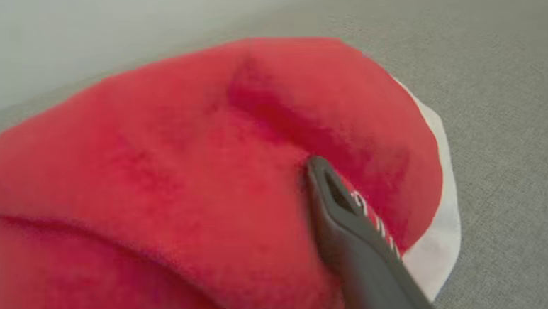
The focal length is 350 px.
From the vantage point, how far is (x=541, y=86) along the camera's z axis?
344mm

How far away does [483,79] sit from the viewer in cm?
33.7

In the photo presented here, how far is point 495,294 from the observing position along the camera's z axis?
182mm

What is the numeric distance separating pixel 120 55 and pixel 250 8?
21.8cm

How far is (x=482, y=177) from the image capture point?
0.781ft

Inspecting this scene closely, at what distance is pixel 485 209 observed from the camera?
219mm

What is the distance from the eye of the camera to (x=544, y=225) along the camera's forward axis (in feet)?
0.72

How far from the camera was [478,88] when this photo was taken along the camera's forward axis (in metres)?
0.32

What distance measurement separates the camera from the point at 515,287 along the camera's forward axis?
7.38 inches

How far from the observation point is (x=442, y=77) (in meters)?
0.33

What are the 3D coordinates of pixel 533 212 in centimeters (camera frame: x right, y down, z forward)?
(16.0, 3.5, 22.6)

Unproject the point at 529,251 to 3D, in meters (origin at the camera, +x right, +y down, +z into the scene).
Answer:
(0.142, 0.054, 0.204)

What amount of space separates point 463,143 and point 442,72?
4.09 inches

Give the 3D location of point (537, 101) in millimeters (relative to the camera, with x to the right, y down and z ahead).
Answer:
(236, -48, 323)

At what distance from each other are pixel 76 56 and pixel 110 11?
6.8 cm

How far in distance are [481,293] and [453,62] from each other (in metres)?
0.25
